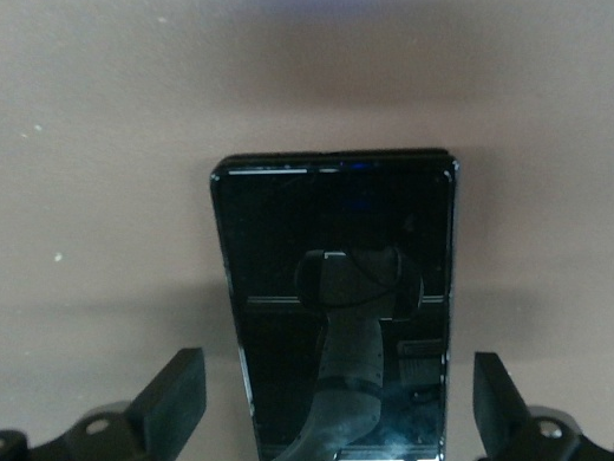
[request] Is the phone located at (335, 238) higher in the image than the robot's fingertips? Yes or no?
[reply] Yes
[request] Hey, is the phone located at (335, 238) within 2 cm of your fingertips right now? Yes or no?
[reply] No
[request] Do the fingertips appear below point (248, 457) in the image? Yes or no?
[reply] No
